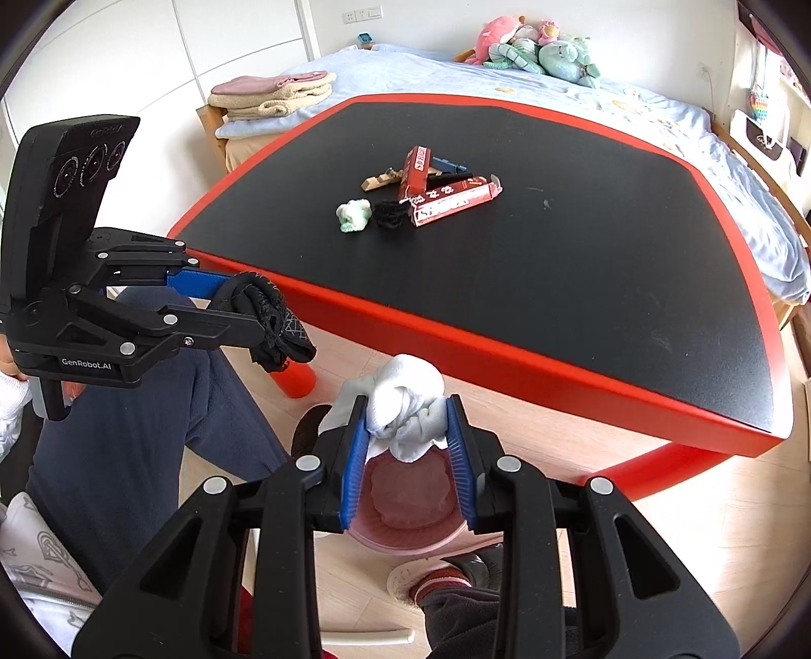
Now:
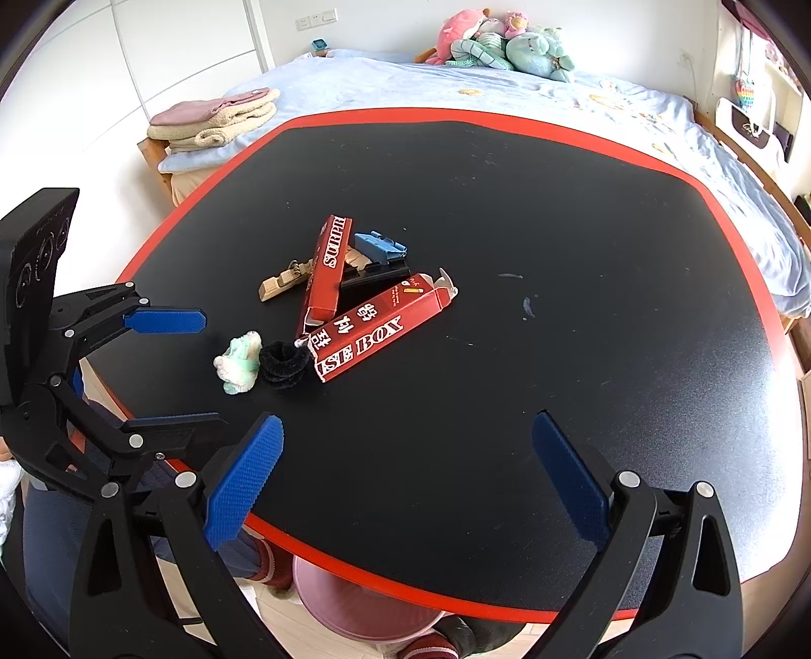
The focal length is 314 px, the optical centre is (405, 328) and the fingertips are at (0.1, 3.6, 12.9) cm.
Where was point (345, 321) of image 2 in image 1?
[433, 192]
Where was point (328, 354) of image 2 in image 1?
[423, 207]
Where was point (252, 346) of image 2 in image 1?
[364, 205]
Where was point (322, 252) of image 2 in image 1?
[412, 163]
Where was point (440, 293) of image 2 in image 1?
[492, 187]
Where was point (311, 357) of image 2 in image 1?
[412, 208]
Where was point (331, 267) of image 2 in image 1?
[420, 170]
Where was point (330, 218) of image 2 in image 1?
[415, 147]
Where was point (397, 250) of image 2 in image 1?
[461, 167]
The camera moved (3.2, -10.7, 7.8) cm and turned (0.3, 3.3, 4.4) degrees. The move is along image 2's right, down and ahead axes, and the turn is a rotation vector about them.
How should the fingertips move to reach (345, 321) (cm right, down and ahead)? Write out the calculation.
In image 1: (433, 192)
Lens distortion: too large to triangulate
Depth ≈ 16.2 cm
Right of the camera = (x - centre x) * depth / focal length = (345 - 405) * 16.2 / 314 = -3.1 cm
Down from the camera = (y - centre y) * depth / focal length = (321 - 328) * 16.2 / 314 = -0.4 cm
From the fingertips = (right, down, depth) - fingertips = (-3.1, -0.4, 16.2) - (0.1, 3.6, 12.9) = (-3.2, -4.0, 3.3) cm
Would the fingertips close on that exact spot? no
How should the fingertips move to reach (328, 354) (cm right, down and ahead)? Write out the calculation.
In image 1: (423, 207)
Lens distortion: too large to triangulate
Depth ≈ 15.3 cm
Right of the camera = (x - centre x) * depth / focal length = (328 - 405) * 15.3 / 314 = -3.8 cm
Down from the camera = (y - centre y) * depth / focal length = (354 - 328) * 15.3 / 314 = 1.3 cm
From the fingertips = (right, down, depth) - fingertips = (-3.8, 1.3, 15.3) - (0.1, 3.6, 12.9) = (-3.9, -2.3, 2.4) cm
Would the fingertips close on that exact spot? no
